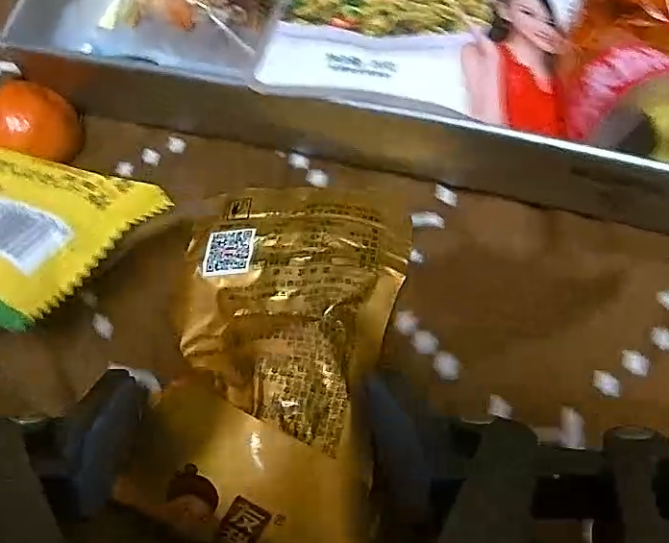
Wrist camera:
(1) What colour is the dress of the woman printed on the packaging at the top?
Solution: Bright red
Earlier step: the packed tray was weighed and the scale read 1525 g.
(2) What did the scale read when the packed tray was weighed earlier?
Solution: The scale read 1525 g.
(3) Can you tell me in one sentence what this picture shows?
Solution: A gripper is positioned around shiny packaging on a brown patterned surface, with a round fruit, another packet and a tray of packaged items nearby.
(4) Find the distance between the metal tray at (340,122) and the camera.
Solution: The estimated depth of the metal tray at (340,122) from the camera is 17.8 cm.
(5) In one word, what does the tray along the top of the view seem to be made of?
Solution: Metal
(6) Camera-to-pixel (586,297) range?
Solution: The estimated depth of pixel (586,297) from the camera is 17.2 cm.
